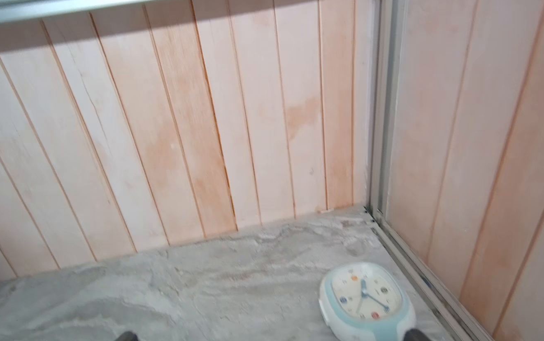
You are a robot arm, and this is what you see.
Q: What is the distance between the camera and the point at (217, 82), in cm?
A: 44.7 cm.
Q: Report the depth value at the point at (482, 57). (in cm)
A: 30.7 cm.
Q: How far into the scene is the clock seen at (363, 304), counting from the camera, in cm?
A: 30.6 cm.
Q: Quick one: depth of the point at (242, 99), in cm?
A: 46.3 cm.
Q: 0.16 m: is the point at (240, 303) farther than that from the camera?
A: Yes.
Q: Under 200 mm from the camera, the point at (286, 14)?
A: No.
